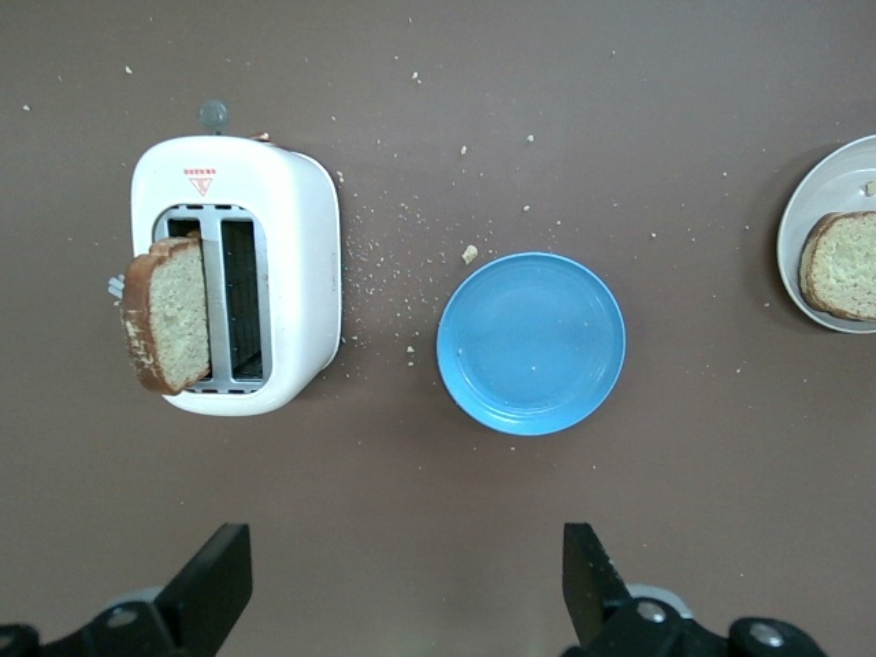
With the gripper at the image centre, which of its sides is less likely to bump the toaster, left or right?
right
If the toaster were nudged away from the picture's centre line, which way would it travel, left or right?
left
